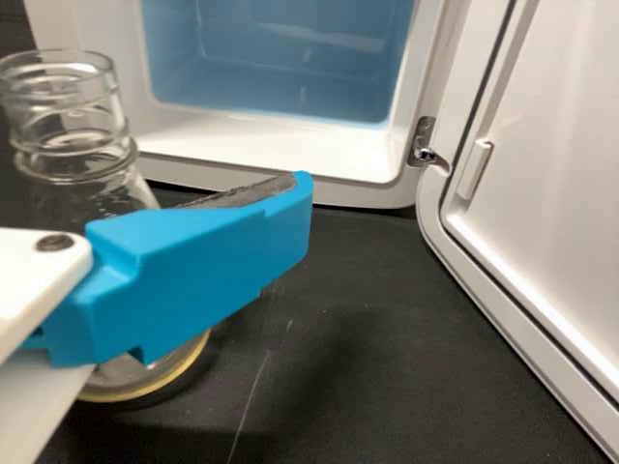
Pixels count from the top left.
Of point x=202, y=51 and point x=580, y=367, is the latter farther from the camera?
No
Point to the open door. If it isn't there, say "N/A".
x=542, y=193
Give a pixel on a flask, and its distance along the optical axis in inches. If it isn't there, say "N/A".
x=69, y=126, 5.0 in
